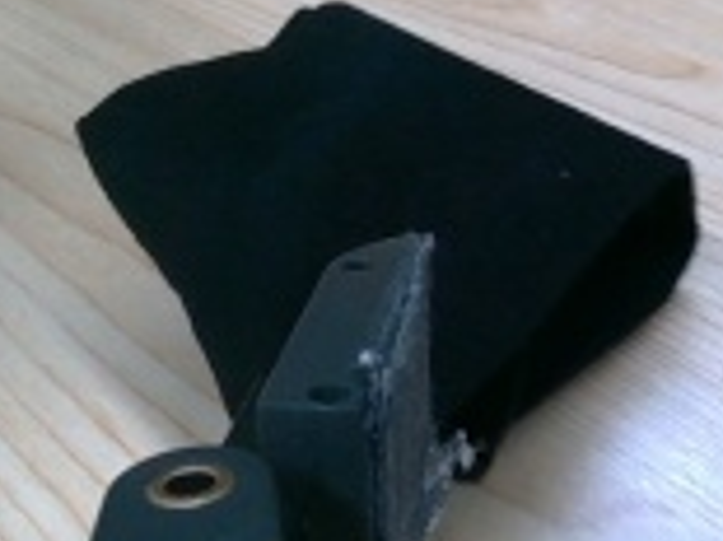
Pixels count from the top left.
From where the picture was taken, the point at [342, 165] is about 18.1 centimeters away.
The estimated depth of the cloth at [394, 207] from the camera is 17.4 centimeters.
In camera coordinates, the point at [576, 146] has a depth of 17.3 centimeters.
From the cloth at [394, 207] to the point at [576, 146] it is 3.3 centimeters.
